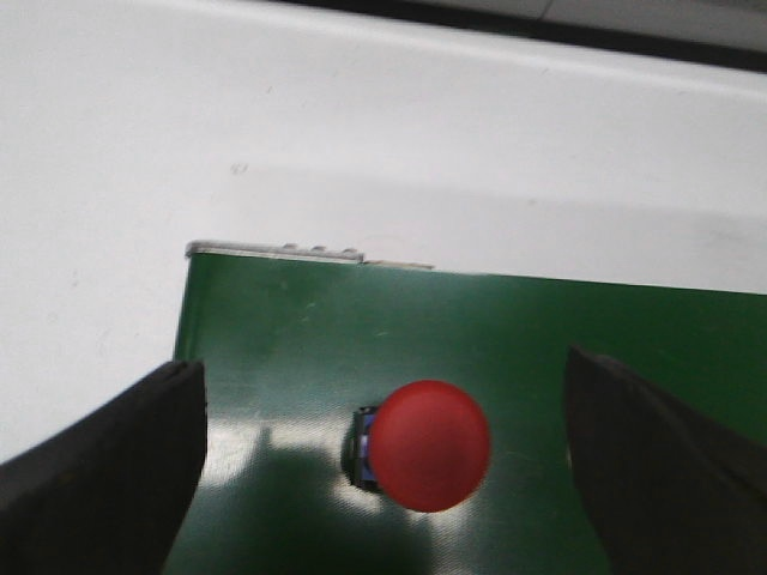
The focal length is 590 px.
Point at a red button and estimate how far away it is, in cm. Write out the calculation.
Position in the image: (429, 434)
Opposite edges: (369, 445), (489, 445)
Apparent size = 489 − 369 = 120 px
Real size ≈ 3.6 cm
Depth = focal length × real size / apparent size = 590 × 3.6 / 120 = 17.7 cm
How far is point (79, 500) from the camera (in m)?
0.072
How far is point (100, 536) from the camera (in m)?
0.077
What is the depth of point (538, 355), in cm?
26.2
